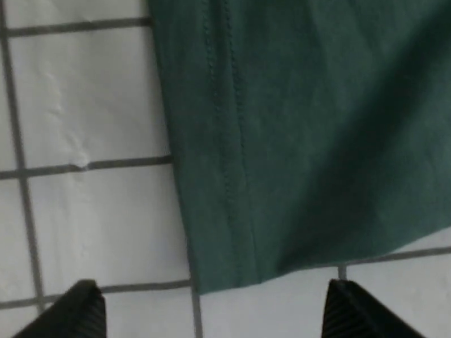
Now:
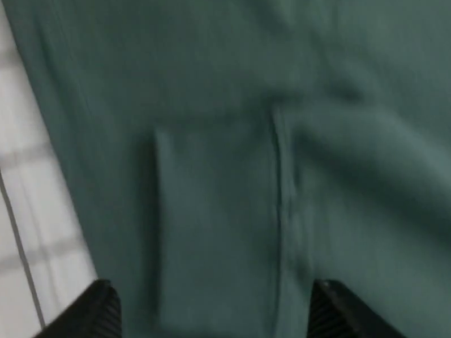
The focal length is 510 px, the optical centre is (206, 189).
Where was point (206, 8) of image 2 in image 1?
out of view
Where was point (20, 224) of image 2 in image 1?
out of view
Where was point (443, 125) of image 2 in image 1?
out of view
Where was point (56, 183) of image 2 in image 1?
out of view
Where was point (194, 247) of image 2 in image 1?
out of view
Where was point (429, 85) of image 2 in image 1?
out of view
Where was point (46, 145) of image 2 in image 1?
out of view
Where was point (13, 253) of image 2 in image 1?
out of view
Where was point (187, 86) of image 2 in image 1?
out of view
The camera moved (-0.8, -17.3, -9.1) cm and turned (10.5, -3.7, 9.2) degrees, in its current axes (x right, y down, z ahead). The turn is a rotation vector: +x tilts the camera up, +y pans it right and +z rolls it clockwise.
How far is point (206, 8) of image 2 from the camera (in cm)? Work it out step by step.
In image 1: out of view, so can't triangulate
Depth ≈ 24.1 cm
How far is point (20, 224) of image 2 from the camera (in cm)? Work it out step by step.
In image 1: out of view, so can't triangulate
Depth ≈ 24.6 cm
